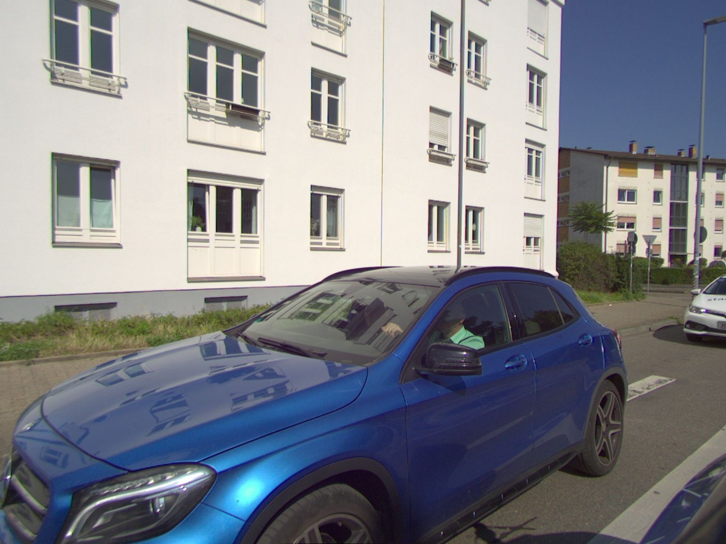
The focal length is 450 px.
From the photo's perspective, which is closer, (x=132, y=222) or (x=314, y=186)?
(x=132, y=222)

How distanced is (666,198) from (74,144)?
193 feet

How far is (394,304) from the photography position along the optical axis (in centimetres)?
347

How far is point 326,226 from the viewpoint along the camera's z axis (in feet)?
38.4

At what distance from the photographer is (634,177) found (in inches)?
1987

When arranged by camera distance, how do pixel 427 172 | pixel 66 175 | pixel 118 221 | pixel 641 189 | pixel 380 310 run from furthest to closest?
pixel 641 189 > pixel 427 172 > pixel 66 175 > pixel 118 221 > pixel 380 310

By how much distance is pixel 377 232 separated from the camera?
498 inches

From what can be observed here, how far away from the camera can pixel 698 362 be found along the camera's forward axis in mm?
7620

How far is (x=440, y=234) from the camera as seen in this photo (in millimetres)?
15323

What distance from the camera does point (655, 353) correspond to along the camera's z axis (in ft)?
27.6

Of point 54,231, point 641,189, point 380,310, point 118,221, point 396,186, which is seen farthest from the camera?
point 641,189

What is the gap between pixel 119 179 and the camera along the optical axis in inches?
328

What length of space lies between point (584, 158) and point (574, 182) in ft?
9.12

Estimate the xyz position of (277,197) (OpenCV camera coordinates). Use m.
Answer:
(-2.03, -1.68, 10.49)

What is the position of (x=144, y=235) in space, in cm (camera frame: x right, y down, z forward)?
(-428, -68, 856)

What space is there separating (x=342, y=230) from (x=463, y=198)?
17.1 ft

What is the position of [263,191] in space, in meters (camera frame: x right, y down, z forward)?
(-2.32, -1.80, 10.36)

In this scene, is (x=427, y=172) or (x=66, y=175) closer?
(x=66, y=175)

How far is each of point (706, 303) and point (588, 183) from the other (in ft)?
155

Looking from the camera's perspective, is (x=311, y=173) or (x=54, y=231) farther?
(x=311, y=173)

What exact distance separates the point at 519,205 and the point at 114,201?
14.1 m

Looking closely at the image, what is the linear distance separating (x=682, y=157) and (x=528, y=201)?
151ft

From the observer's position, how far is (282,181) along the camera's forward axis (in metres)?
10.6
